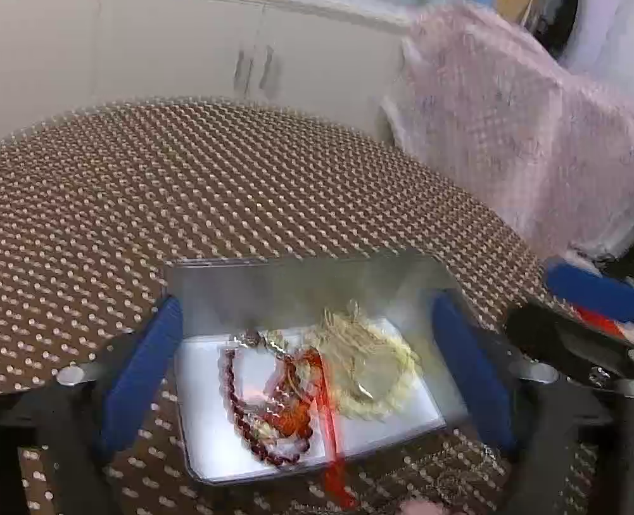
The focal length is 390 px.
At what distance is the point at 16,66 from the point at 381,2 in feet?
3.176

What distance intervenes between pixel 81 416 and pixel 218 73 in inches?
35.90

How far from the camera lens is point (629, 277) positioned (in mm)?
925

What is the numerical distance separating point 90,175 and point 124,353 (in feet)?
0.789

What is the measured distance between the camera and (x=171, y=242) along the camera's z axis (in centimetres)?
25.2

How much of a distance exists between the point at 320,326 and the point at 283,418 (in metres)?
0.060

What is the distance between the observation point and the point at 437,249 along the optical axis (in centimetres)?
32.4

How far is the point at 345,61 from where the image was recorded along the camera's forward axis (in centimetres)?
90.8

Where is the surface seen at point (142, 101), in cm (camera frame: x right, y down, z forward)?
(-18.7, -16.0, 36.3)

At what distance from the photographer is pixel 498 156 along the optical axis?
0.785 m

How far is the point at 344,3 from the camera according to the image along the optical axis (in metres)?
0.836

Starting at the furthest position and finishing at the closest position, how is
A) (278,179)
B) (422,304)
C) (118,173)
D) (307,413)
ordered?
(278,179), (118,173), (422,304), (307,413)

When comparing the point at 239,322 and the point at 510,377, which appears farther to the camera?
the point at 239,322

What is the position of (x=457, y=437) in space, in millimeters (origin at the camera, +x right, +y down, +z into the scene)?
(82, 109, 204)

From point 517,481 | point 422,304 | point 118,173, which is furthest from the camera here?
point 118,173

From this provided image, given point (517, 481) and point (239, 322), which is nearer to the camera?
point (517, 481)

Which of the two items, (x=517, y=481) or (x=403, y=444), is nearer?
(x=517, y=481)

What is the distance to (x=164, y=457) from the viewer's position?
0.157 m

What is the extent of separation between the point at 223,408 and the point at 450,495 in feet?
0.428

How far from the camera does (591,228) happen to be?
0.970 metres

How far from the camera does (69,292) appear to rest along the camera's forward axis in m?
0.198

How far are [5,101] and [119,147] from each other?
2.386 feet

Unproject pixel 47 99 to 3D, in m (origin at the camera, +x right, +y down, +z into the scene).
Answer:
(-0.643, -0.347, 0.710)
